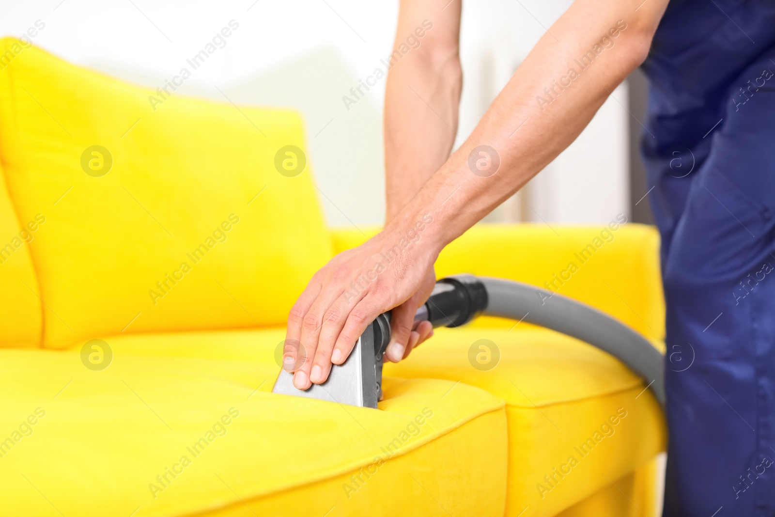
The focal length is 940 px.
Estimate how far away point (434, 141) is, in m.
1.101
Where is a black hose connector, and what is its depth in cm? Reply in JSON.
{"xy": [457, 301], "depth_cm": 103.0}
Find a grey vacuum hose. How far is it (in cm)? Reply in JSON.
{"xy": [576, 326], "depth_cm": 112.0}
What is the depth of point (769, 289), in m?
0.974
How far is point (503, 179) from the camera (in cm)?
87.9
